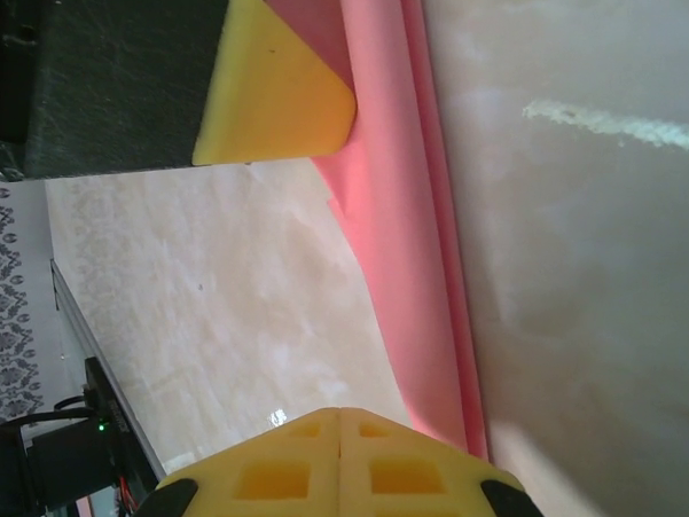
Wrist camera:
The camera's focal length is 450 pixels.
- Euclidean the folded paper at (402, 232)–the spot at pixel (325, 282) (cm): 4.7
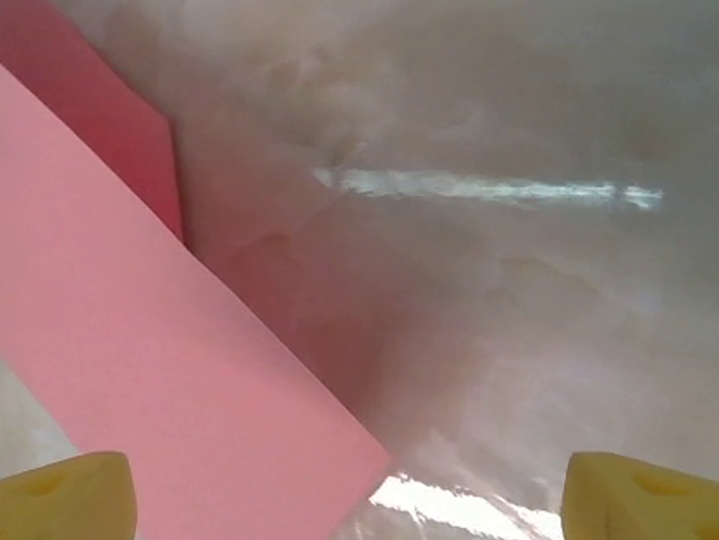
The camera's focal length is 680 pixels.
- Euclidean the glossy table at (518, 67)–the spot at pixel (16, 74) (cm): 14.4
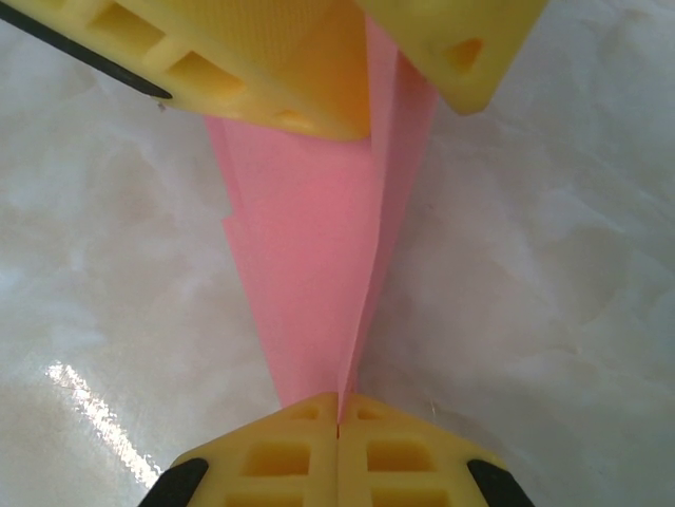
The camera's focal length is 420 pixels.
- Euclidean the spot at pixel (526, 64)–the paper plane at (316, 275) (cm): 8.6
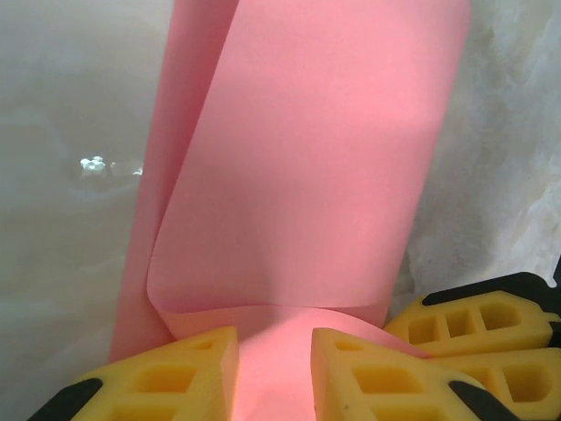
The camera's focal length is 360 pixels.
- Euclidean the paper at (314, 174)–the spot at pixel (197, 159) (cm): 3.6
